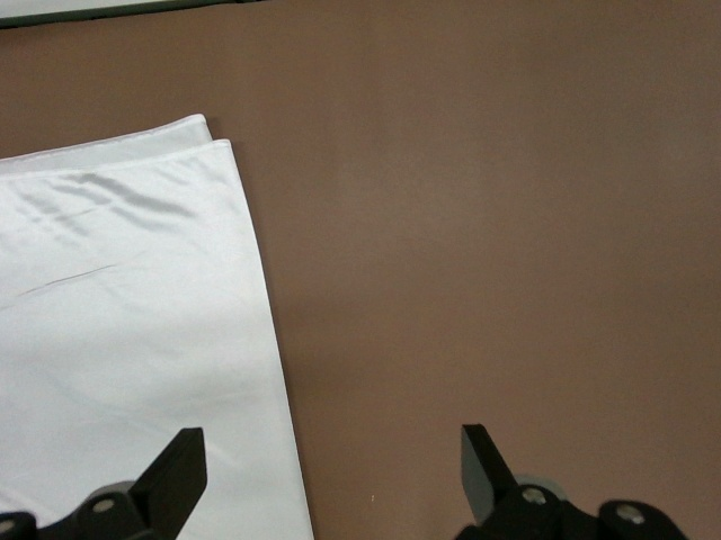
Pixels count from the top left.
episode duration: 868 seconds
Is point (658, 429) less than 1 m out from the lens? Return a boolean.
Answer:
true
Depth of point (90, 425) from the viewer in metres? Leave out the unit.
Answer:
0.591
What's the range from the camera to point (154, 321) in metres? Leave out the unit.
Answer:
0.589
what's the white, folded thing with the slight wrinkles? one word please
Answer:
cloth
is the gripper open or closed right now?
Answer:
The gripper is open, with its two fingers spread well apart.
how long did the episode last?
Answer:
868 seconds
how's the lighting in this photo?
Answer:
It's a bit dim and soft, but everything is still easy to make out.
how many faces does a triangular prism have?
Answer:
five faces
